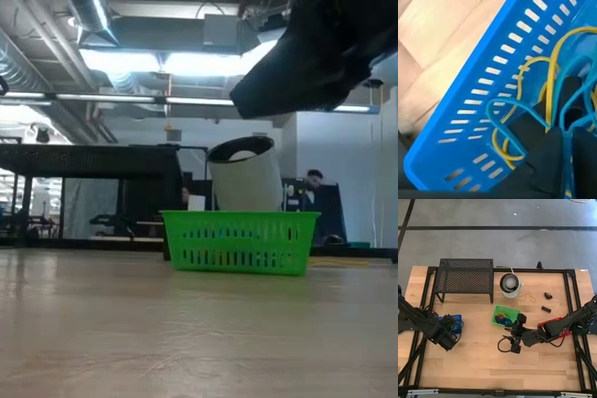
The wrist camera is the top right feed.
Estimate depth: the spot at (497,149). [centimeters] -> about 17.6 cm
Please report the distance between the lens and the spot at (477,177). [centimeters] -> about 16.4 cm
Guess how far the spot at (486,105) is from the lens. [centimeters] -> about 15.9 cm
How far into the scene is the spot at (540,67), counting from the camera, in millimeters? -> about 164 mm
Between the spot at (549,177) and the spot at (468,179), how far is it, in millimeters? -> about 105 mm
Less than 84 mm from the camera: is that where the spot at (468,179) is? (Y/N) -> N
